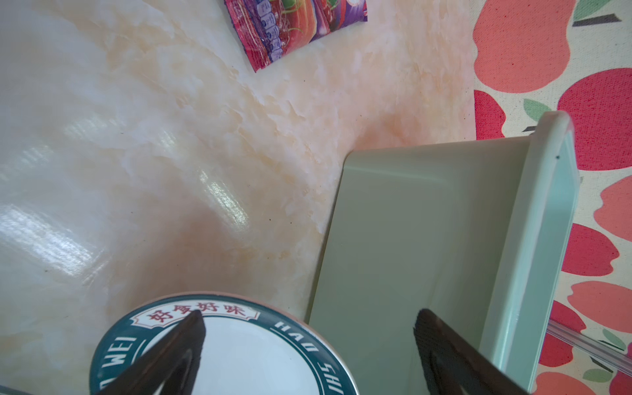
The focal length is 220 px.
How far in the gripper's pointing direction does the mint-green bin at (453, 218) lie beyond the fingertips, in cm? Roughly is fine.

9 cm

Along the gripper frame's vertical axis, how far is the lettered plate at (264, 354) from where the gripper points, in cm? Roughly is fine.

7 cm down

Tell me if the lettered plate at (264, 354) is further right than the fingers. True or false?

false

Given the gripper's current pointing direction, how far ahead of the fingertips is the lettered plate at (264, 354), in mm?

25 mm

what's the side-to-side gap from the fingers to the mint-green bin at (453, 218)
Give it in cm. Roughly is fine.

12 cm right

